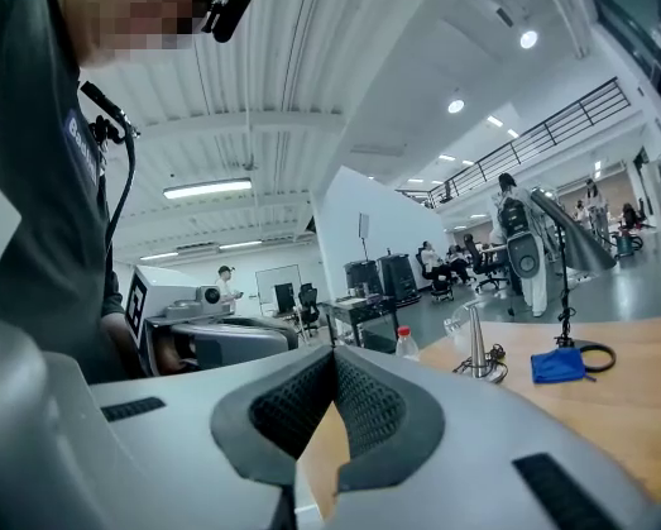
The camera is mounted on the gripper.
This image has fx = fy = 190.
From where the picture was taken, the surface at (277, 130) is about 173 cm away.
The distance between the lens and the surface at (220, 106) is 135 cm.
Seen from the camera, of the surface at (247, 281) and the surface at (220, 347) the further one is the surface at (247, 281).
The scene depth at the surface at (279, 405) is 7 cm.
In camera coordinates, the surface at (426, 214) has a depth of 411 cm.
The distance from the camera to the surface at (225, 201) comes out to 316 cm.
